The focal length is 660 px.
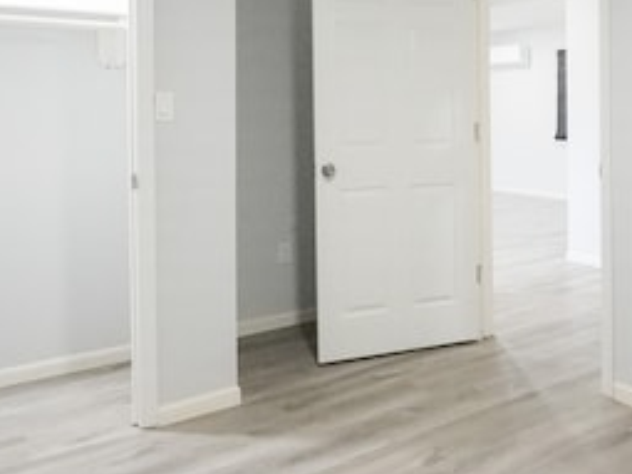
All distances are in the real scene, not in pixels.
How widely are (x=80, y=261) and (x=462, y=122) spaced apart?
1.91 m

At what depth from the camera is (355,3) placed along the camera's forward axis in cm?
309

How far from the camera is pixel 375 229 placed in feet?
10.8

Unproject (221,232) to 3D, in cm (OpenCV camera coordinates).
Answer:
(-35, -4, 284)

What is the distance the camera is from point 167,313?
2.79m

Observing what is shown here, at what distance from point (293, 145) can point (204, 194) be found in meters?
1.19

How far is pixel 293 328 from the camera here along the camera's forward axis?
396cm

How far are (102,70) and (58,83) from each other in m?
0.19

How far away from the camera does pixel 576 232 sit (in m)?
4.96

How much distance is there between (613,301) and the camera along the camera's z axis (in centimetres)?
261

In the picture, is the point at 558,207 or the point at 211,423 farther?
the point at 558,207

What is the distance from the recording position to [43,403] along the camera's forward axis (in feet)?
10.3

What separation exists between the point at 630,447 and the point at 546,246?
11.6 ft

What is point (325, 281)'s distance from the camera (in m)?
3.28

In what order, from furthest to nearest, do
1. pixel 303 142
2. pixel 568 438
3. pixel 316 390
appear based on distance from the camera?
pixel 303 142 > pixel 316 390 > pixel 568 438

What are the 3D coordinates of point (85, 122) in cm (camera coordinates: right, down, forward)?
(-103, -56, 329)

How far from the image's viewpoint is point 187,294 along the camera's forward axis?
281cm

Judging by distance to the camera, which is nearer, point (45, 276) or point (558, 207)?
point (45, 276)

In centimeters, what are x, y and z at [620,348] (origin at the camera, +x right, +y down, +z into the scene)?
(126, 46, 262)

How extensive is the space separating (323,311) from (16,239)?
137 cm

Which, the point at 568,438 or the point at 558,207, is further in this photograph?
the point at 558,207

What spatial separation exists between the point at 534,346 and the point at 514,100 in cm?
642

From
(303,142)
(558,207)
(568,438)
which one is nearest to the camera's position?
(568,438)
